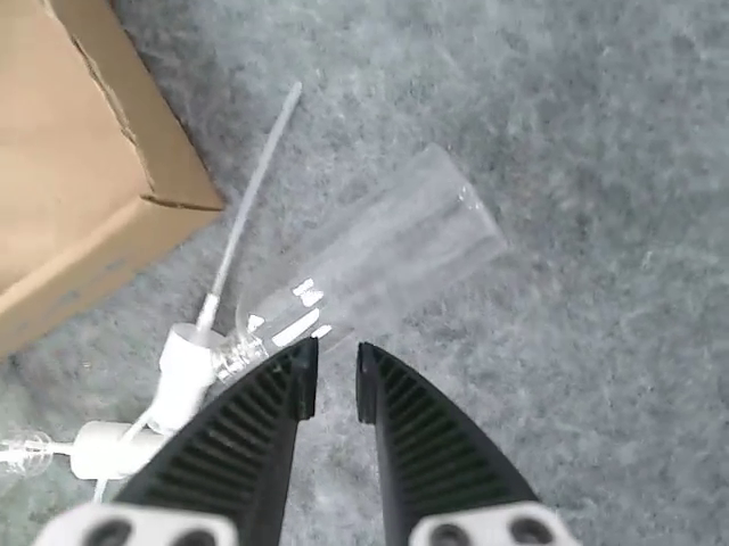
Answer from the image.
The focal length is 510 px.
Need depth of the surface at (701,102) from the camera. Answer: The camera is separated from the surface at (701,102) by 18.3 cm.
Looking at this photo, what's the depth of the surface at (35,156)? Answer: The camera is separated from the surface at (35,156) by 22.7 cm.
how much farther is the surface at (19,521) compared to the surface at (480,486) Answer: The front-to-back separation from the surface at (480,486) back to the surface at (19,521) is 14.8 cm.
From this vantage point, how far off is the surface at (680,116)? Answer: From where the picture was taken, the surface at (680,116) is about 18.5 cm away.
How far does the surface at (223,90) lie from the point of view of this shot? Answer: The z-distance from the camera to the surface at (223,90) is 21.3 cm.
